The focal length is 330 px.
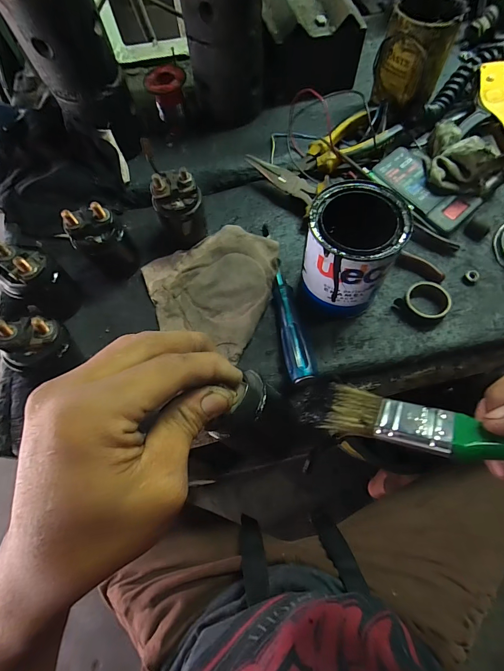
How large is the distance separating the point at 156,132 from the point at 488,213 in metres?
0.444

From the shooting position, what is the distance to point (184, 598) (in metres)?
0.436

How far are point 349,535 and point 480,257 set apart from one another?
439 mm

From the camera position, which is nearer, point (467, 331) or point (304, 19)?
point (467, 331)

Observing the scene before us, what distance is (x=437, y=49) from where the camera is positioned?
0.346 m

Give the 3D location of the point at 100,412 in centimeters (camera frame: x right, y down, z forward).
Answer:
(-6.0, 3.0, 13.3)

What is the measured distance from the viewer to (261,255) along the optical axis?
0.344 metres

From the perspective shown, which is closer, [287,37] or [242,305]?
[242,305]

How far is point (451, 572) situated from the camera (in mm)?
448

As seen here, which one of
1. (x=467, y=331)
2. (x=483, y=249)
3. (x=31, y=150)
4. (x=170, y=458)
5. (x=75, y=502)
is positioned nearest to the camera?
(x=75, y=502)

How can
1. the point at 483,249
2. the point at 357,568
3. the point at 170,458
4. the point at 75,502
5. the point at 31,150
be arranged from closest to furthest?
1. the point at 75,502
2. the point at 170,458
3. the point at 483,249
4. the point at 31,150
5. the point at 357,568

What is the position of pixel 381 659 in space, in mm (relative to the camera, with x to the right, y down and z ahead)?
(119, 298, 304)

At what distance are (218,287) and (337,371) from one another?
0.150 meters

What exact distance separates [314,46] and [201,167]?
0.206 meters

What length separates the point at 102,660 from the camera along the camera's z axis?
92.3 centimetres

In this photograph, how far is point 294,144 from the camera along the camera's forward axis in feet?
1.383

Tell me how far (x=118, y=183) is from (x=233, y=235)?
0.561 ft

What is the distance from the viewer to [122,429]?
13.9 centimetres

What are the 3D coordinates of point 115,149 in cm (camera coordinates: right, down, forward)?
(-16.2, -22.2, 39.1)

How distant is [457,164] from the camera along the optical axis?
0.359 metres

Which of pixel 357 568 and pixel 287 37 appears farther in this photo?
pixel 357 568

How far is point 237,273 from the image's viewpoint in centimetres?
34.2

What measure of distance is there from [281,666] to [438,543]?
0.335 m
